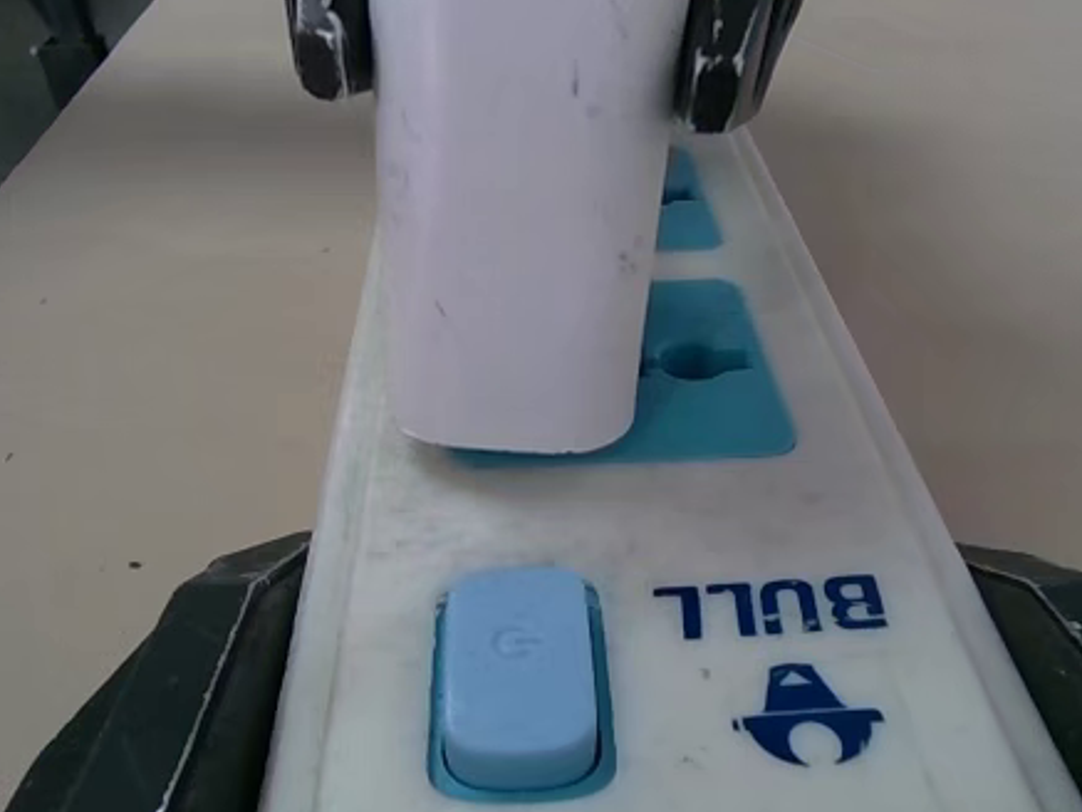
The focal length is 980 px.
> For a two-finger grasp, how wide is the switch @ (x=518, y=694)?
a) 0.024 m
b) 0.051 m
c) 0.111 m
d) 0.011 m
d)
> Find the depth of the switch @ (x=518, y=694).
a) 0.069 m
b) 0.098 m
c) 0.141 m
a)
